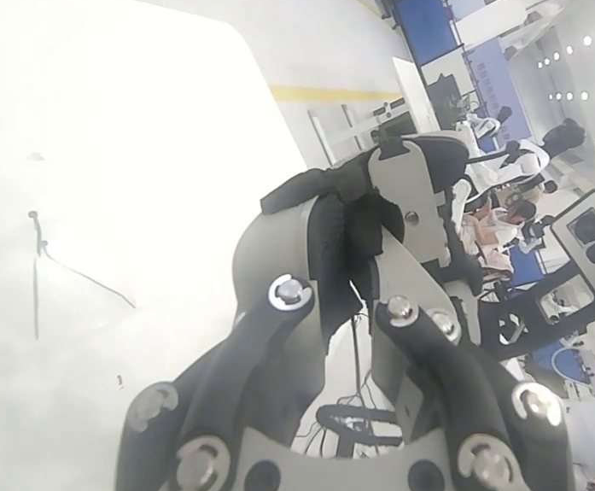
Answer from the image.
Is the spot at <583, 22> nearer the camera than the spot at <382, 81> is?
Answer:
Nope.
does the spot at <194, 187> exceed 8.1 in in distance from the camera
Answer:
Yep.
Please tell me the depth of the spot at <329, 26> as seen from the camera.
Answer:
Around 131.8 in.
